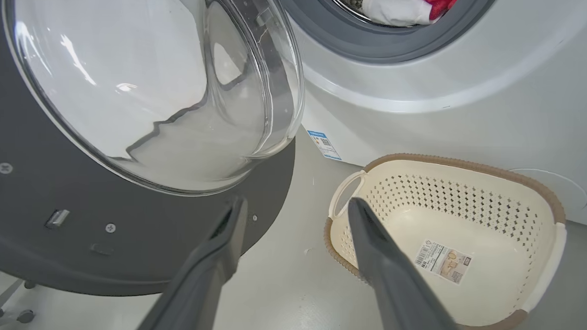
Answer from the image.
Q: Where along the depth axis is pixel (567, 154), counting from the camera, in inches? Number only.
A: 11.2
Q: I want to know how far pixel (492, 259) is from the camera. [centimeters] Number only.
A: 40.3
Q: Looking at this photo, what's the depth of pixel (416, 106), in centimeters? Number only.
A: 38.5
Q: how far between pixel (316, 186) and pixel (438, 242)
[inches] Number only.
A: 12.7
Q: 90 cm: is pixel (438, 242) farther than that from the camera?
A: No.
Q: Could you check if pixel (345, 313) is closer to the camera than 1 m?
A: Yes.
